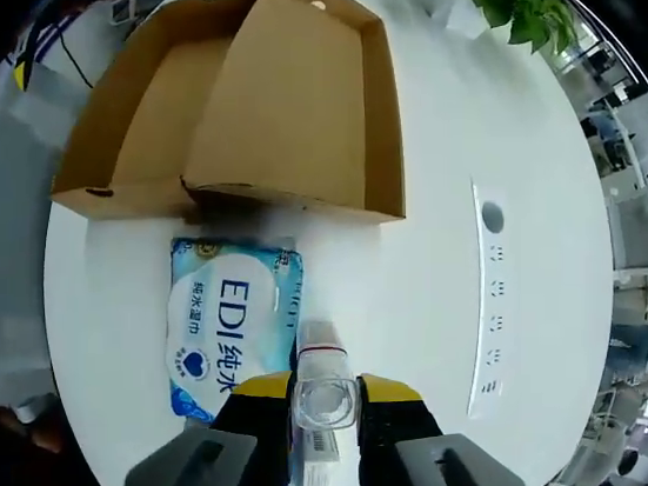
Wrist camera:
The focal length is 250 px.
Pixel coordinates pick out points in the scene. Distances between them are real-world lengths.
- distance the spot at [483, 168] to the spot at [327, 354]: 298 millimetres
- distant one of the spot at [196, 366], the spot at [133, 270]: the spot at [133, 270]
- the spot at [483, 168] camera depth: 267 millimetres
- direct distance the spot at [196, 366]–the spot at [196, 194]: 110 millimetres
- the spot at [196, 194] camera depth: 144 millimetres
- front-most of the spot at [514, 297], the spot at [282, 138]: the spot at [282, 138]
